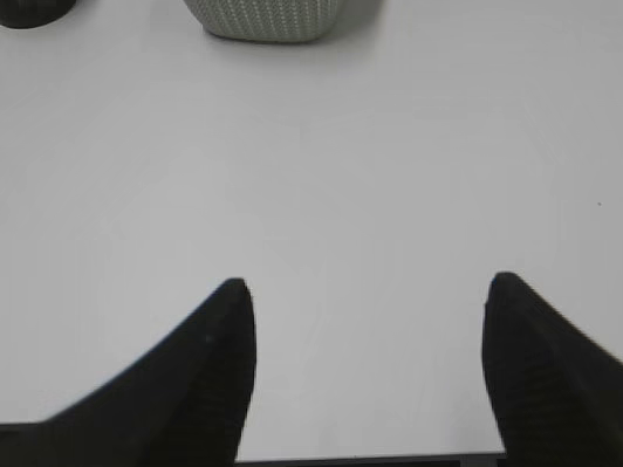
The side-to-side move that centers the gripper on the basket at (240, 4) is 0.096 meters left.
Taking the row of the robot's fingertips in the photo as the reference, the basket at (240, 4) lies above it.
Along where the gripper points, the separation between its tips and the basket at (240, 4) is 0.382 meters.
